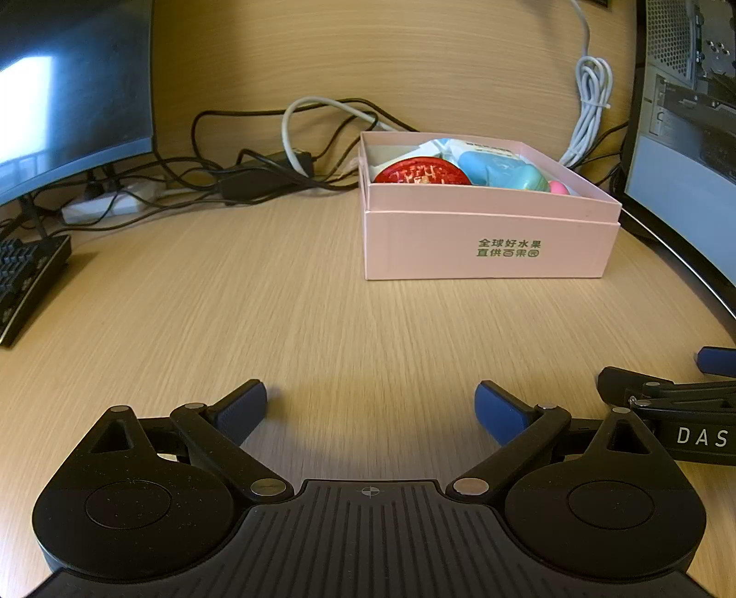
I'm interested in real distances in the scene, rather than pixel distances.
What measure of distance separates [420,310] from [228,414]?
0.434ft

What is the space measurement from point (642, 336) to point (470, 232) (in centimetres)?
14.7

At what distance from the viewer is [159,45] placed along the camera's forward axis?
0.916ft

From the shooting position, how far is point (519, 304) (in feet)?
0.699

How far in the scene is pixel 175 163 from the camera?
37.1 cm

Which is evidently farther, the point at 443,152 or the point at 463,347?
the point at 443,152

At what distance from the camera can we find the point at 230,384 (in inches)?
6.26

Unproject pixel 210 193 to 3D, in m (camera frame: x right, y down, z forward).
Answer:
(-0.177, -0.126, 0.345)

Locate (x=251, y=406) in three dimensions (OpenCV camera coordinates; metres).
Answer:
(-0.046, 0.039, 0.126)

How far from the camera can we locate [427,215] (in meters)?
0.210

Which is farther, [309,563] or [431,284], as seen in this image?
[431,284]

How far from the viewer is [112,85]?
203 millimetres

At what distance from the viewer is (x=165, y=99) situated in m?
0.326

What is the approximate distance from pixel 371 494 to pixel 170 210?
39.8 cm

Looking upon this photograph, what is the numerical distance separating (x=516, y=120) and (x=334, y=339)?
0.388 m

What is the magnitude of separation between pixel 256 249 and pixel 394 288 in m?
0.119

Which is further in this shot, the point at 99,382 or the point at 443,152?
the point at 443,152

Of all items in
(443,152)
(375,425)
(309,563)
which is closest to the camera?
(309,563)

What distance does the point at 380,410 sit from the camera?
0.496 feet

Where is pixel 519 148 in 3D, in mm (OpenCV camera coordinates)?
(177, -186, 351)

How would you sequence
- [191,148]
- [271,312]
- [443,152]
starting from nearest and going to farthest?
[271,312]
[443,152]
[191,148]

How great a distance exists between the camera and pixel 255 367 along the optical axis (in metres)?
0.169

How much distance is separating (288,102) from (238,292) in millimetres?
272
